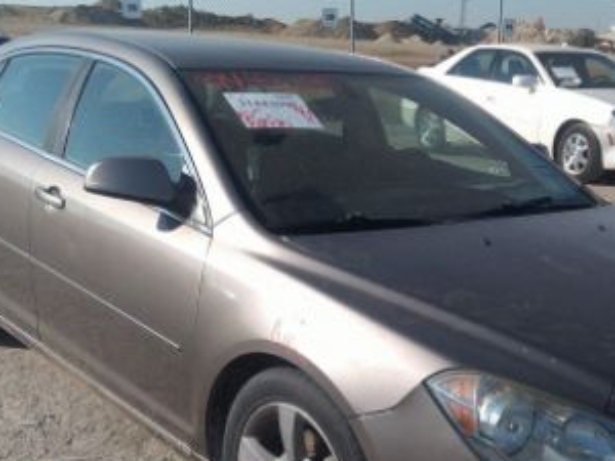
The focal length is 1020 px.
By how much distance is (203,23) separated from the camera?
2033 centimetres

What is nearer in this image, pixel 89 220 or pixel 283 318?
pixel 283 318

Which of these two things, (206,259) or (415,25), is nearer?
(206,259)

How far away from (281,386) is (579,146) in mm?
9366

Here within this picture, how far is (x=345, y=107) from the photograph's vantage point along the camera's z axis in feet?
13.0

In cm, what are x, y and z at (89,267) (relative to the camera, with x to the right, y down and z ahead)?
(-80, 14, 376)

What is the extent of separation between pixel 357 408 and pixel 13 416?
2247 millimetres

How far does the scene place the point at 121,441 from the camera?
13.4 ft

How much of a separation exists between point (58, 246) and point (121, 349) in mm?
576

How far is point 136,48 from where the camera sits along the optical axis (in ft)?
13.2

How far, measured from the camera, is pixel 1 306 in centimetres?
456

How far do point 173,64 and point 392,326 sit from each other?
162 cm

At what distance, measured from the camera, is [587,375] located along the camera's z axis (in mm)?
2477

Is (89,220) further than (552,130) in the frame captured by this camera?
No

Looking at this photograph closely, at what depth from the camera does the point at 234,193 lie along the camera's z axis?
130 inches

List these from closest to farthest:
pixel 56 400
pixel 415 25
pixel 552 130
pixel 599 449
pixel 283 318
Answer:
pixel 599 449, pixel 283 318, pixel 56 400, pixel 552 130, pixel 415 25

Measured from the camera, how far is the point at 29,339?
171 inches

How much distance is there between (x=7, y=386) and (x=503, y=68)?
30.6 ft

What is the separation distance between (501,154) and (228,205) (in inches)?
55.8

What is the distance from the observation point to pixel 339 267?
297 centimetres

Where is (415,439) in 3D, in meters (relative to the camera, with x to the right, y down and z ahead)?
(0.27, 0.51, 2.47)

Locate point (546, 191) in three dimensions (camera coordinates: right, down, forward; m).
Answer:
(0.94, -0.15, 3.99)

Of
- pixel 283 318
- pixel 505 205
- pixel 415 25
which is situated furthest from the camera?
pixel 415 25
